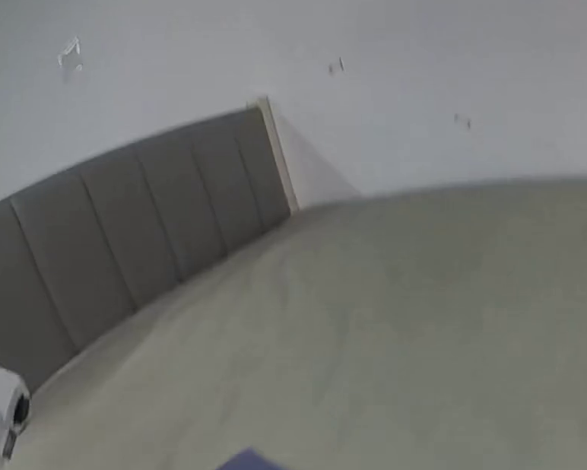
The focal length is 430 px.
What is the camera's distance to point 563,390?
0.27 metres

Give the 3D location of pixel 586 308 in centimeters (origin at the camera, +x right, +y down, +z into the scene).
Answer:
(29.4, 6.4, 36.4)

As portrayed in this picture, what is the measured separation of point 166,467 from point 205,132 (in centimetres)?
96.5

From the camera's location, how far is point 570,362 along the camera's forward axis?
0.977ft

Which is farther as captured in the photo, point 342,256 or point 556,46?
point 556,46

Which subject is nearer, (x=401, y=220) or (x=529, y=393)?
(x=529, y=393)

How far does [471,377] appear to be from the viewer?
1.089ft

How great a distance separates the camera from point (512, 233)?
2.078ft

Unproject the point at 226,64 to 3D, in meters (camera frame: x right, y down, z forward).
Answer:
(-0.264, -0.590, 1.484)

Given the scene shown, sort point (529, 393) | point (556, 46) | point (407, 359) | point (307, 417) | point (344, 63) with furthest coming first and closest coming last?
point (344, 63) > point (556, 46) > point (407, 359) > point (307, 417) > point (529, 393)

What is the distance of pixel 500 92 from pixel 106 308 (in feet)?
3.42

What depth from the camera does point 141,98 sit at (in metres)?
1.79

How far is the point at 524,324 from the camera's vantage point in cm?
37.9

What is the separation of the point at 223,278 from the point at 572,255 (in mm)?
673

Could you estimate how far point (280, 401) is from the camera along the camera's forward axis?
15.96 inches

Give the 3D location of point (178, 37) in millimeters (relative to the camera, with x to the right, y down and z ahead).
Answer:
(-477, -745, 1571)

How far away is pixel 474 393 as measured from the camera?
1.017ft

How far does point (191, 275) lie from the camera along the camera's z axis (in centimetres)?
110.2

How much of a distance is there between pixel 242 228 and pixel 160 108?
0.81 meters

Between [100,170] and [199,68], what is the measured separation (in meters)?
0.76

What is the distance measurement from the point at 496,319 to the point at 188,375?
15.19 inches

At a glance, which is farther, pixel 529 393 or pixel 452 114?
pixel 452 114

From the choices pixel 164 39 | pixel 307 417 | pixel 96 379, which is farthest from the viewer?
pixel 164 39
